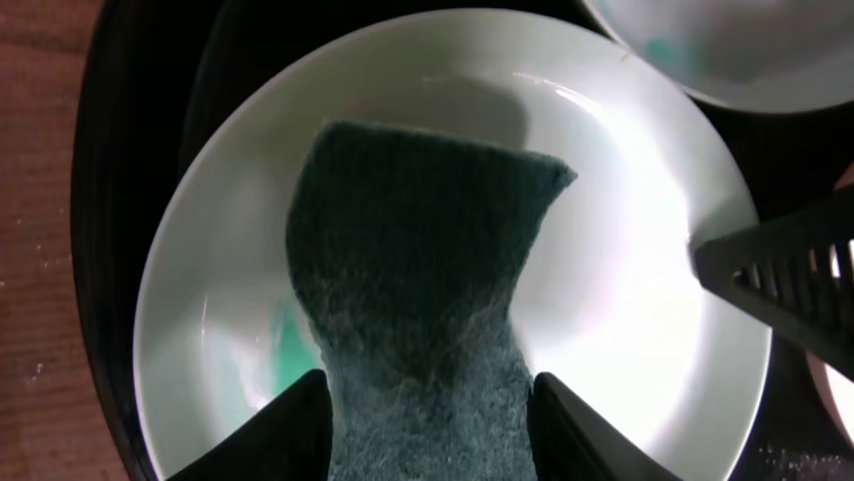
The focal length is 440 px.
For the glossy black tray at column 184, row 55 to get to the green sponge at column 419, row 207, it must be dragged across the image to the right.
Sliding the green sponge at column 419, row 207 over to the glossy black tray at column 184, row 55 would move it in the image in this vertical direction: up.
